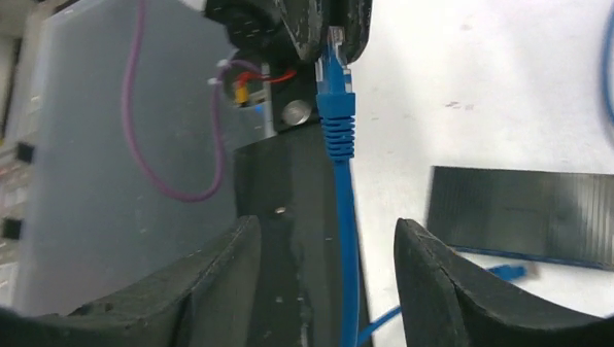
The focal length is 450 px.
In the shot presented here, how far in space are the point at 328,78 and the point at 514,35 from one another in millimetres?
331

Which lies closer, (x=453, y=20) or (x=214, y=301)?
(x=214, y=301)

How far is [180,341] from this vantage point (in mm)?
75

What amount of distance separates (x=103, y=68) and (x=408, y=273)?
69.8 cm

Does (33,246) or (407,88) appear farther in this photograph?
(33,246)

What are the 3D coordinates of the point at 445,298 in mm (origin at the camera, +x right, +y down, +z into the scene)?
(27, 24, 84)

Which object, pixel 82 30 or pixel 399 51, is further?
pixel 82 30

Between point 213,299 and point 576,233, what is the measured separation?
11.77 inches

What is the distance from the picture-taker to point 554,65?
37.4 cm

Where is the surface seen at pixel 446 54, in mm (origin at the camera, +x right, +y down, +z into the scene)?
(136, -117, 428)

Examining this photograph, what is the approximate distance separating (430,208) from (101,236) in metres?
0.43

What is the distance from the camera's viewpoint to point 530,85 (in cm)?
37.9

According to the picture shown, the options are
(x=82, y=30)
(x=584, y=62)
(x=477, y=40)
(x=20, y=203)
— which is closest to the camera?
(x=584, y=62)

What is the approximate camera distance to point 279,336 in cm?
41.5

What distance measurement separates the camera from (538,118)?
0.37 m

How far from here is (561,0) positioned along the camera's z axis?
0.39m

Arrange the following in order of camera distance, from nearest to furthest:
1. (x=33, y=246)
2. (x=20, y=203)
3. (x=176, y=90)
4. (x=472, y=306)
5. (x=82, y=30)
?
(x=472, y=306), (x=176, y=90), (x=33, y=246), (x=20, y=203), (x=82, y=30)

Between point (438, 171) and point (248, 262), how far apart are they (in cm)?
26.8

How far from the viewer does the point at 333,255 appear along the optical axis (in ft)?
1.37

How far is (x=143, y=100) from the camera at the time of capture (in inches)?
24.78

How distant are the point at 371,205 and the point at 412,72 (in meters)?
0.14

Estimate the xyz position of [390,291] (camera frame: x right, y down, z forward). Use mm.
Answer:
(73, 102, 382)

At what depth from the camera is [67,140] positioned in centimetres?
68.7
